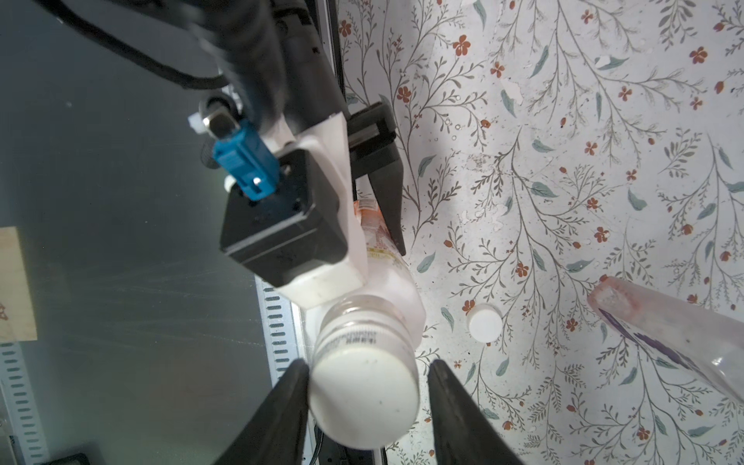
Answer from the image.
Input: Which fits the blank to make this true, closer to or farther from: 'the orange-and-white labelled bottle at [396, 288] is ___ the camera than the metal rail at [277, 321]'?
Output: closer to
Input: If the orange-and-white labelled bottle at [396, 288] and the metal rail at [277, 321] swapped places, would the orange-and-white labelled bottle at [396, 288] look smaller to the camera afterward?
Output: yes
Input: After a left-right flip of the picture, where would the orange-and-white labelled bottle at [396, 288] sit relative to the metal rail at [277, 321]: left or right?
Output: left
Input: Treating the picture as a map oriented with south at the top, which is further south: the orange-and-white labelled bottle at [396, 288] or the white cap at [364, 398]?
Output: the orange-and-white labelled bottle
Input: If the arm was aimed at the orange-and-white labelled bottle at [396, 288] but stopped at the metal rail at [277, 321], on which side of its target did it miss, left or right?
Output: left
